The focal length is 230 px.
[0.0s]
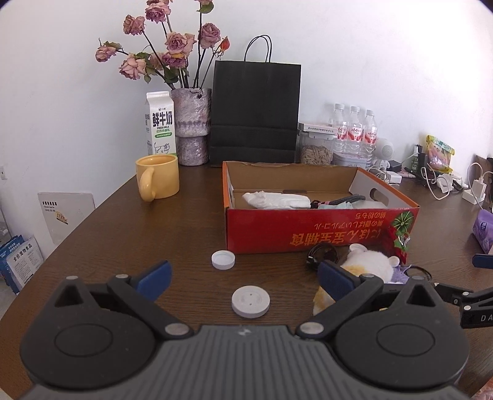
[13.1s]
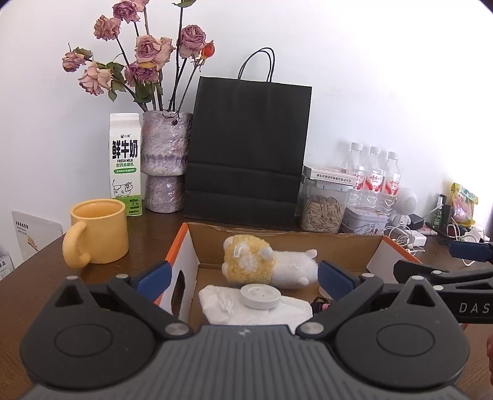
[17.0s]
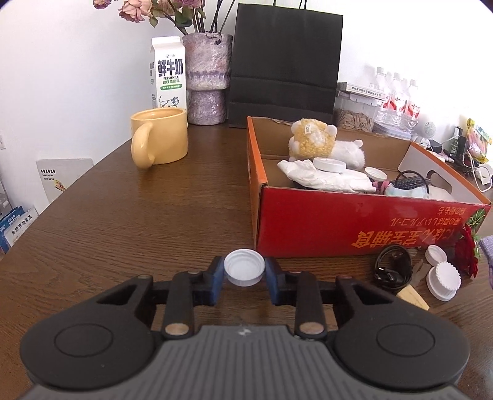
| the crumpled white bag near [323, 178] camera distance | 22.8 centimeters |
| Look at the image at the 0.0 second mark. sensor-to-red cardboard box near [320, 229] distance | 30.1 centimeters |
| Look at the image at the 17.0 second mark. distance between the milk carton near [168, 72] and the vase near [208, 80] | 9.7 centimeters |
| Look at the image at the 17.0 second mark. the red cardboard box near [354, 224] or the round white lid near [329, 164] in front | the red cardboard box |
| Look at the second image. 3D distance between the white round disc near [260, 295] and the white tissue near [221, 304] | 3.8 centimeters |
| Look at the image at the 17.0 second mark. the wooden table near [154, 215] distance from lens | 23.6 centimeters |
